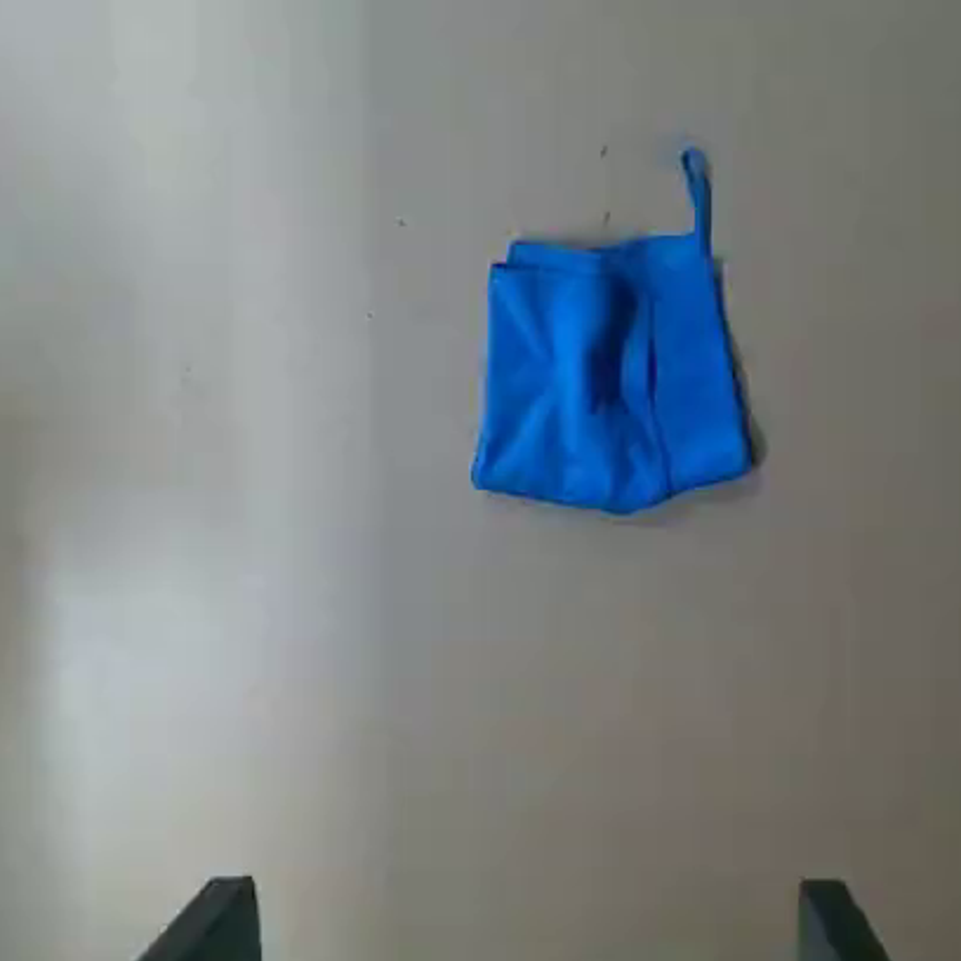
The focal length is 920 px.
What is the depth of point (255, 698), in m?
0.593
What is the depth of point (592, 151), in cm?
51.1
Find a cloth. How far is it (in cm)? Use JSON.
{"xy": [611, 401], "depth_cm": 53.1}
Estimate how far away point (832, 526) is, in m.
0.566
